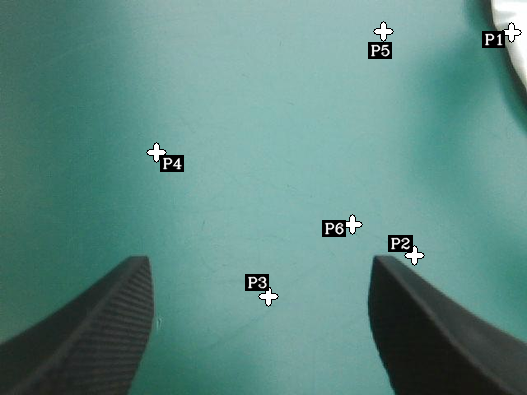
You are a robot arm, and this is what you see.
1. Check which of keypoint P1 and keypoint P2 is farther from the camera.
keypoint P1
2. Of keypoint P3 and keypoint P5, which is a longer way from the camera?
keypoint P5
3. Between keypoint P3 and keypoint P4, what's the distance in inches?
5.3 in
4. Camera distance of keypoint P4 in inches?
12.1 in
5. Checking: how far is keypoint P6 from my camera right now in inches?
12.3 in
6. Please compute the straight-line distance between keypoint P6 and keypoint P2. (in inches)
2.0 in
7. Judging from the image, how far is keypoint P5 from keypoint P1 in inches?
5.2 in
